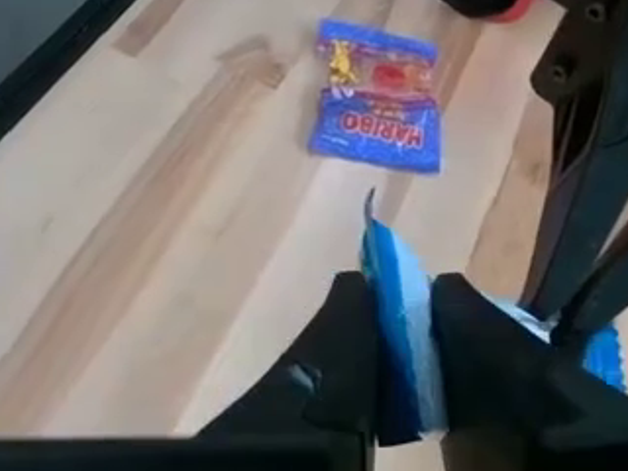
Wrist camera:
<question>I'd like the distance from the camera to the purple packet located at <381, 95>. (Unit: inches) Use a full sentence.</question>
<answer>Seen from the camera, the purple packet located at <381, 95> lies at a depth of 14.2 inches.</answer>
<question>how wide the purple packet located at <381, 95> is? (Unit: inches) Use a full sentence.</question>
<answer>To grasp the purple packet located at <381, 95>, the gripper must open about 2.6 inches.</answer>
